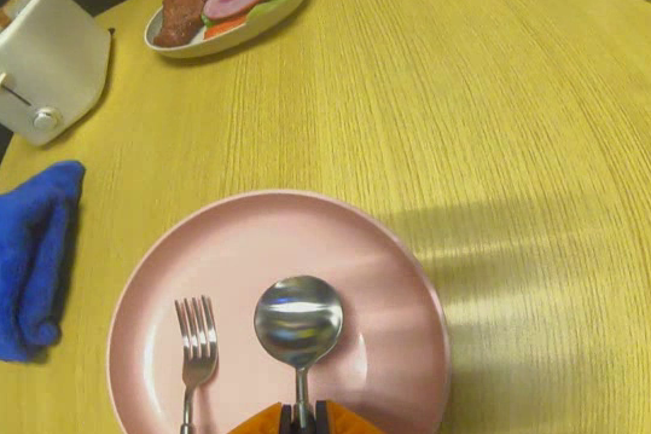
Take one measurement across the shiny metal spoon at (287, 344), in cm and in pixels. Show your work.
Real size ≈ 3.1 cm
Endpoints: (256, 334), (323, 357)
Size in the image = √((323 - 256)² + (357 - 334)²) = 71 px
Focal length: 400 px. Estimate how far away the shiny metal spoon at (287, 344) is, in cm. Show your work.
Distance = focal length · real size / size in the image = 400 · 3.1 / 71 = 17.5 cm
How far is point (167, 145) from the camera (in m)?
0.306
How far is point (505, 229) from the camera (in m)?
0.196
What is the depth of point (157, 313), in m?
0.228
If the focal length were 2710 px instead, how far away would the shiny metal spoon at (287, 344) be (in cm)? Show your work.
Distance = focal length · real size / size in the image = 2710 · 3.1 / 71 = 118.3 cm
